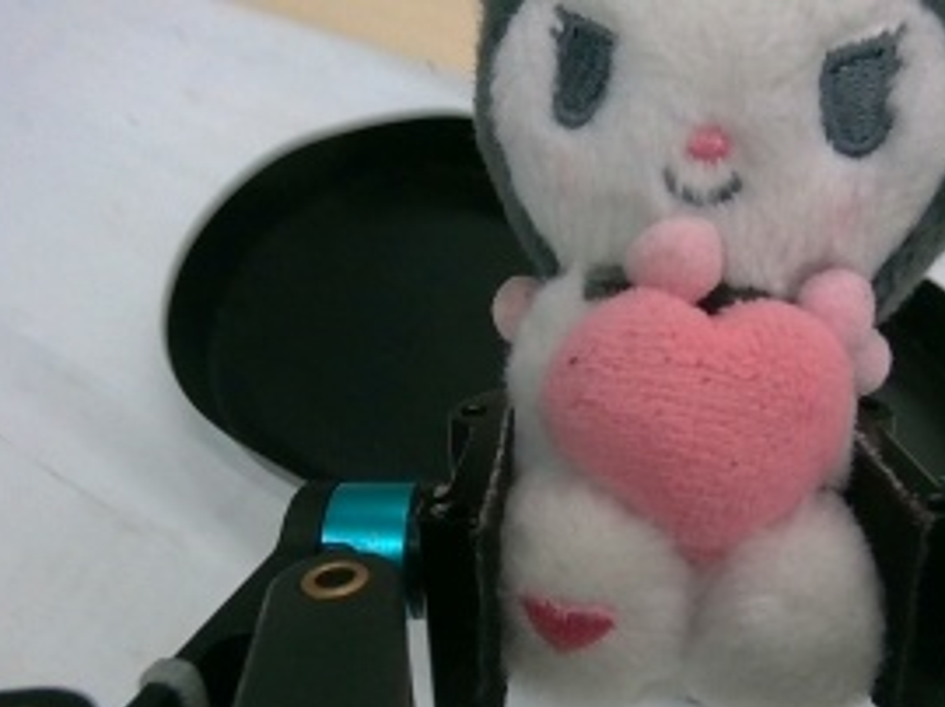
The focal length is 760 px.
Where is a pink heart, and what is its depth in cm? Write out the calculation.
Pixel: (701, 400)
Endpoints: (622, 498), (781, 302)
Apparent size = sqrt((781 - 622)^2 + (498 - 302)^2) = 252 px
Real size: about 2.1 cm
Distance = focal length * real size / apparent size = 760 * 2.1 / 252 = 6.3 cm
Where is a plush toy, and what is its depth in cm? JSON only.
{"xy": [736, 148], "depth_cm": 6.3}
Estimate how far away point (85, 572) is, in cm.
25.5
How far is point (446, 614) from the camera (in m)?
0.071
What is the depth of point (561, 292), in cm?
7.2
